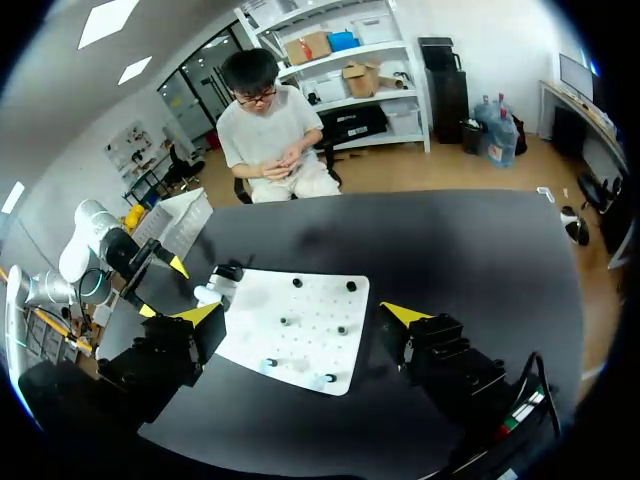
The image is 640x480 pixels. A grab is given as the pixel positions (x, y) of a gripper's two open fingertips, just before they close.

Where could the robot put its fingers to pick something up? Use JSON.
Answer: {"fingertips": [[226, 284], [235, 264]]}

